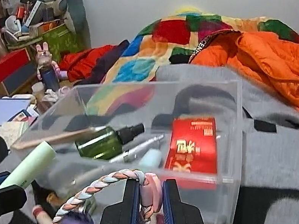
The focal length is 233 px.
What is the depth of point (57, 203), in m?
0.23
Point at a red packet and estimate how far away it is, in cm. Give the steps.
Location: (192, 149)
Edge pixels: (170, 145), (216, 145)
Apparent size = 216 - 170 = 46 px
True size ~ 5.4 cm
Distance = focal length * true size / apparent size = 233 * 5.4 / 46 = 27.4 cm
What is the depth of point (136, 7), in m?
1.70
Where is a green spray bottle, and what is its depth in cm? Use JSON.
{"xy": [107, 141], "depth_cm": 29.8}
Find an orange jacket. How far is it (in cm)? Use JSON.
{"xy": [276, 68], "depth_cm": 43.9}
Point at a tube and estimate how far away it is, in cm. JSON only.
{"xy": [28, 166], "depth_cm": 15.4}
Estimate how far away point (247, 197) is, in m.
0.22
